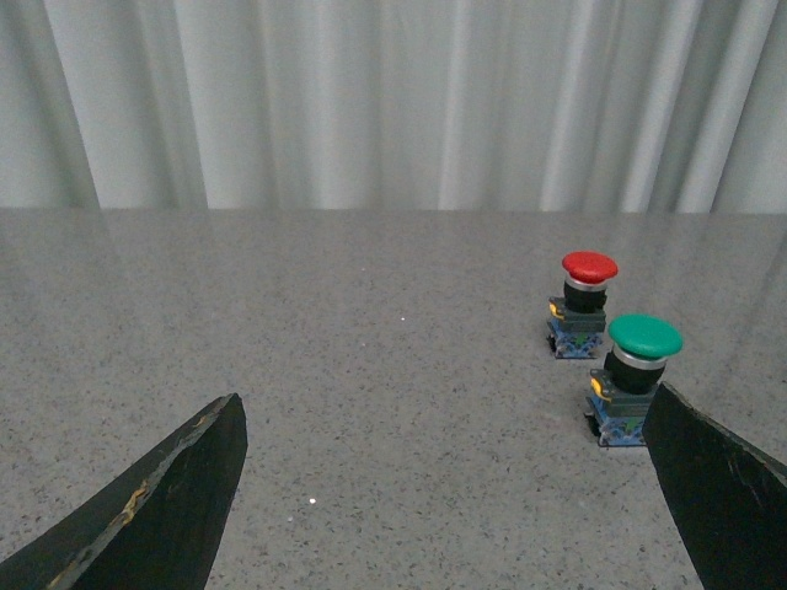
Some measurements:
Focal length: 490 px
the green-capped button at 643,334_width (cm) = 3.6
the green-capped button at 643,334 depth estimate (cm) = 26.7
